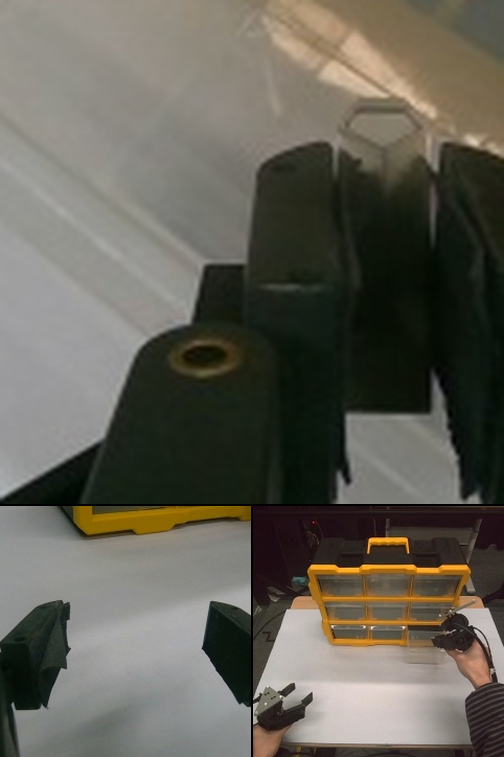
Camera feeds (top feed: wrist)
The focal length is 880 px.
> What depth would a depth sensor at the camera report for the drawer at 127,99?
It's 24.4 centimeters away.
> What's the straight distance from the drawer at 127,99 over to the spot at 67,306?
My estimate is 5.9 centimeters.
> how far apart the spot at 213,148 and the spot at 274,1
Estimated: 4.2 centimeters.
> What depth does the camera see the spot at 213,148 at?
Somewhere near 23.9 centimeters.
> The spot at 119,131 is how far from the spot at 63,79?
That's roughly 2.3 centimeters.
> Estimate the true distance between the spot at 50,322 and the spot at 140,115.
Around 6.0 centimeters.
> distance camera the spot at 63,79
About 24.7 centimeters from the camera.
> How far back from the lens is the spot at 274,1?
Approximately 22.9 centimeters.
